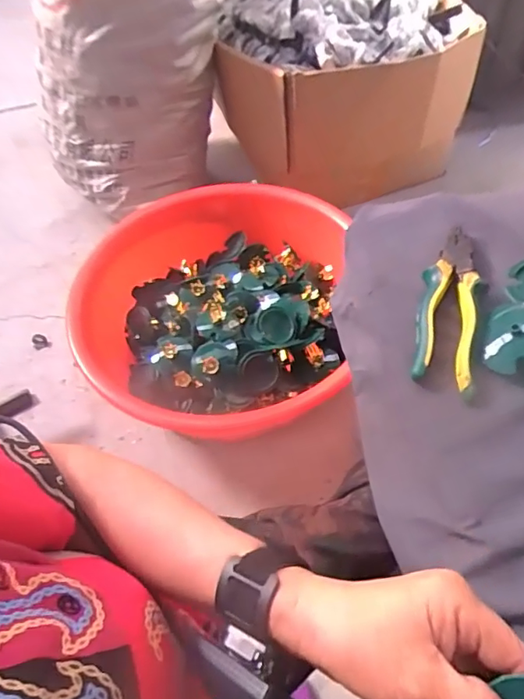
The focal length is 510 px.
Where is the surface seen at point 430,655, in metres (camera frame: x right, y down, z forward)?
(0.078, 0.142, 0.238)

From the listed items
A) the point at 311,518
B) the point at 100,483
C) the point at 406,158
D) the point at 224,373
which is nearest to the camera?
the point at 100,483

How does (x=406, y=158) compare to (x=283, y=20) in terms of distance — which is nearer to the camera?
(x=283, y=20)

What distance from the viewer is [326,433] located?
3.186 feet

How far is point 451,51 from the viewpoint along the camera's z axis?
3.326ft

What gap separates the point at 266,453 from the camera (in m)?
1.003

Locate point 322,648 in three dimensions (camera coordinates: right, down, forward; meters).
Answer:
(0.030, 0.147, 0.252)

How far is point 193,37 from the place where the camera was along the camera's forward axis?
1009 mm

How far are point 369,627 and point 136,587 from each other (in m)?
0.143

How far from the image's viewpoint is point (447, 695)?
229 millimetres

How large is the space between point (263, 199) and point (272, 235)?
0.077 metres

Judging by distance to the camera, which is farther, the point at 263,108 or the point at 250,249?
the point at 263,108

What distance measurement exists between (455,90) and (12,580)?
1.172 metres

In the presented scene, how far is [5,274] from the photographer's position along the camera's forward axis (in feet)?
4.214

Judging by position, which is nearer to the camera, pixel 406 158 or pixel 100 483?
pixel 100 483

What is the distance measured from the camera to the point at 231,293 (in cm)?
101.6

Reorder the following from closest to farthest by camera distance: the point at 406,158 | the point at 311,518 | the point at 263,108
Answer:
the point at 311,518
the point at 406,158
the point at 263,108

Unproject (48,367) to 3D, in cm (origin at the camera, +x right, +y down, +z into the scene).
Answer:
(-45.1, 3.9, 107.9)

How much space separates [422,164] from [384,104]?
19.2cm

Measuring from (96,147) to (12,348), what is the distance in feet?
1.549

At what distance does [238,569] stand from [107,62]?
3.268 feet

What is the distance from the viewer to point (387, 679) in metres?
0.234

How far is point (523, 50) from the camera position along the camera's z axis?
1.360m
